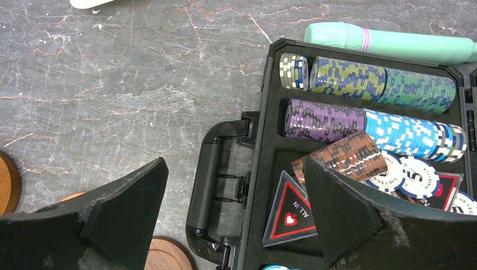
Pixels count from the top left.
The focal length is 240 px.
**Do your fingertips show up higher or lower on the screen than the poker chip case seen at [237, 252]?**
Higher

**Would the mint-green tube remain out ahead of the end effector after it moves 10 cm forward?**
Yes

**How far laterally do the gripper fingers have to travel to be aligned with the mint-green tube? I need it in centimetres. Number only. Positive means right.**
24.3

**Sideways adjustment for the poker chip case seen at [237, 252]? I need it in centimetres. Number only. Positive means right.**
0.2

